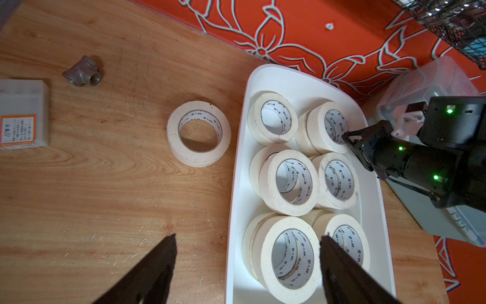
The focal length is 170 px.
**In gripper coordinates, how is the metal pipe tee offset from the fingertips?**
left: 269 millimeters, then up: 62 millimeters, then forward: 240 millimeters

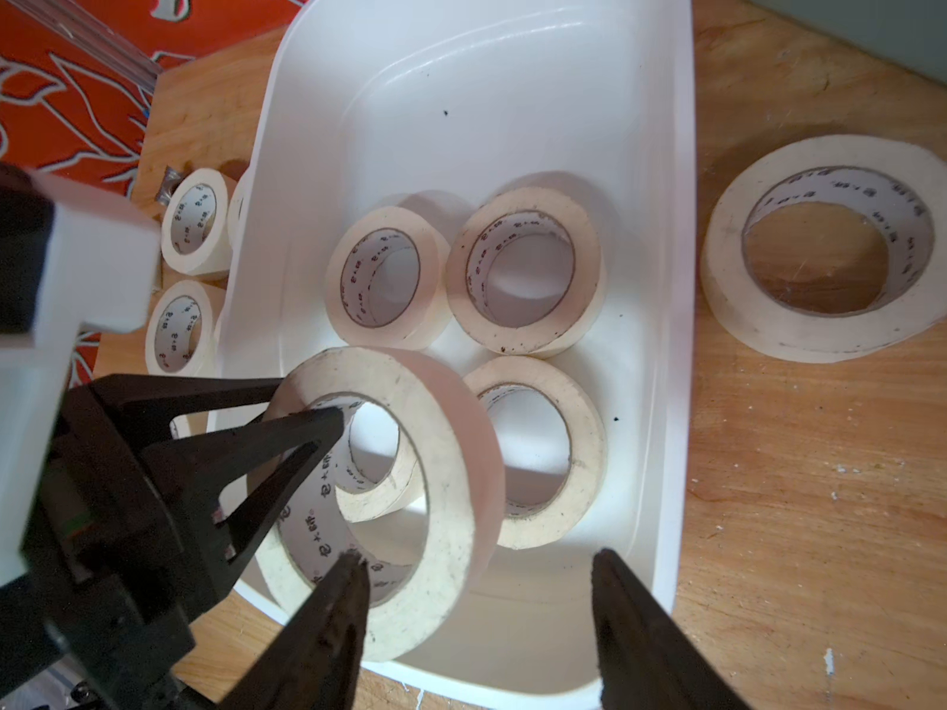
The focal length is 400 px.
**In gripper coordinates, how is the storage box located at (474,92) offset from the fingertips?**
left: 6 millimeters, then up: 121 millimeters, then forward: 368 millimeters

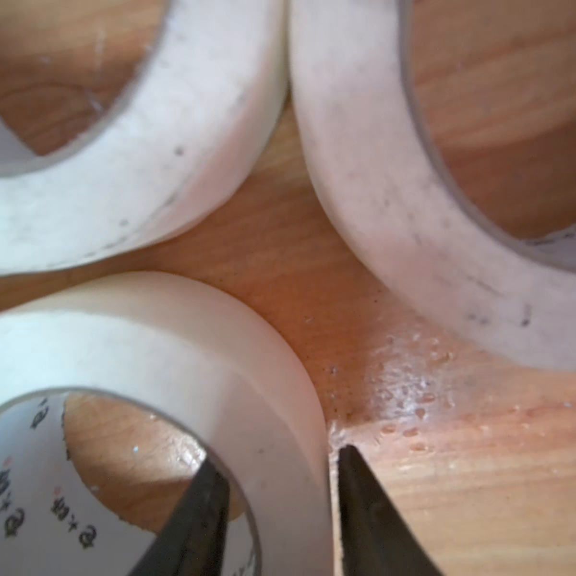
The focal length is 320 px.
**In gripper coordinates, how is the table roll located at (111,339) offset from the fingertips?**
left: 38 millimeters, then up: 46 millimeters, then back: 6 millimeters

